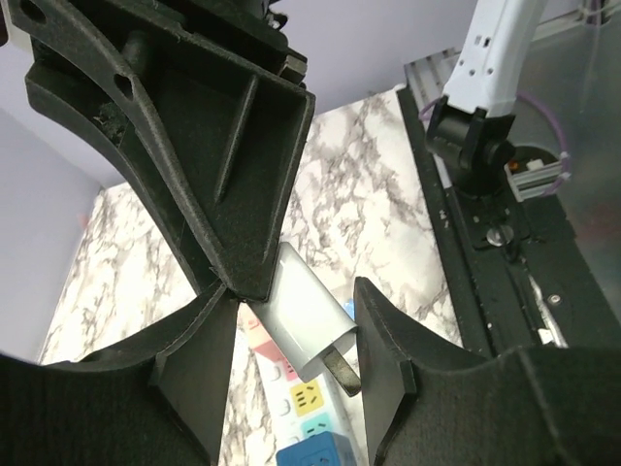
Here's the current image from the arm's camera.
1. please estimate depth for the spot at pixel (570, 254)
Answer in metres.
0.436 m
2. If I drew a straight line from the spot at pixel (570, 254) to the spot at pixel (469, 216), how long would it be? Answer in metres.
0.123 m
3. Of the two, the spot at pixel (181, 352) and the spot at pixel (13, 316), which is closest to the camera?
the spot at pixel (181, 352)
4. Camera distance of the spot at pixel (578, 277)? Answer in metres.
0.421 m
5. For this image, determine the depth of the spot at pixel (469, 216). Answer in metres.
0.505 m
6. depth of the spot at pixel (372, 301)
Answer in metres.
0.114 m
